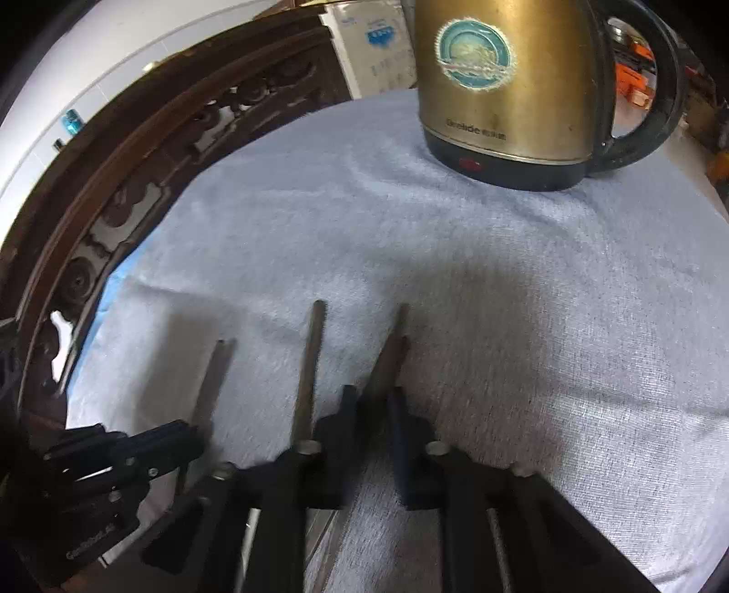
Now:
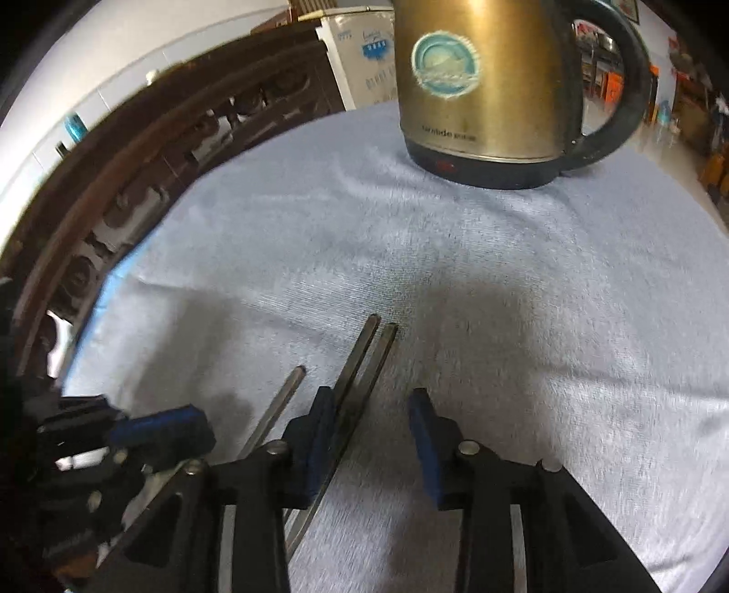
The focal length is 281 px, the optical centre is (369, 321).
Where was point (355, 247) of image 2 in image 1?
[375, 252]
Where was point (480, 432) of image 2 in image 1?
[510, 460]
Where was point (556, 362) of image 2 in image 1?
[586, 385]
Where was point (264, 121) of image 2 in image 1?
[268, 110]
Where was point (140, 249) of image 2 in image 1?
[140, 249]
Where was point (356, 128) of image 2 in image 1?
[369, 119]
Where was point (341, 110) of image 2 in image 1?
[347, 99]
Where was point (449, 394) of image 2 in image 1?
[480, 421]
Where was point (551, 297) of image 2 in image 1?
[583, 314]
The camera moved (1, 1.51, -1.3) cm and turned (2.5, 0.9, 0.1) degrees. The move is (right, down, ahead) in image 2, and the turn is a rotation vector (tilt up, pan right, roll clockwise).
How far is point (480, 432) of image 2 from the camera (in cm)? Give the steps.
Match in image 1: (510, 460)
Lens distortion: too large to triangulate
Depth: about 11.0 cm
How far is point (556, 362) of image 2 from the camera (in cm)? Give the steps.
Match in image 1: (586, 385)
Lens distortion: too large to triangulate
Depth: about 11.5 cm
